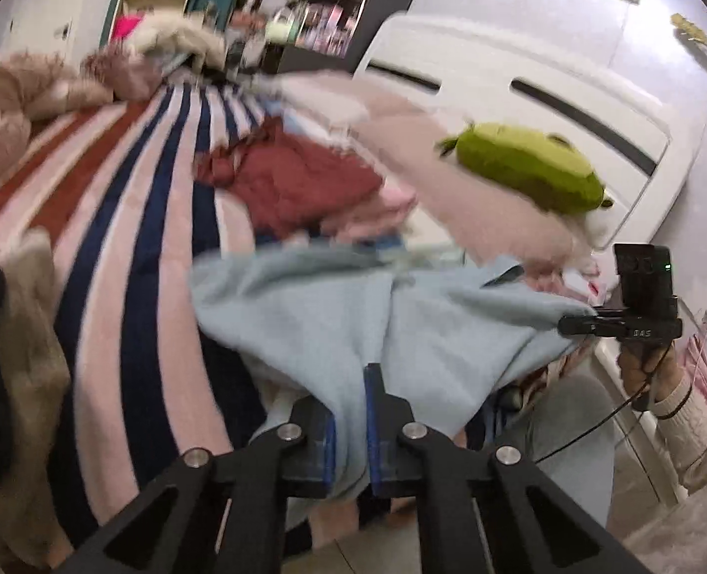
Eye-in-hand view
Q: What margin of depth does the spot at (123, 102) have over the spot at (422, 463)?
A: Something like 558mm.
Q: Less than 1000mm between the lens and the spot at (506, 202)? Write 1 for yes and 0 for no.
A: 1
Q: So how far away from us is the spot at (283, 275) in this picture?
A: It's 255mm away.
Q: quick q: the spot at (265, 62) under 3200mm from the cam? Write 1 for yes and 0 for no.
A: 1
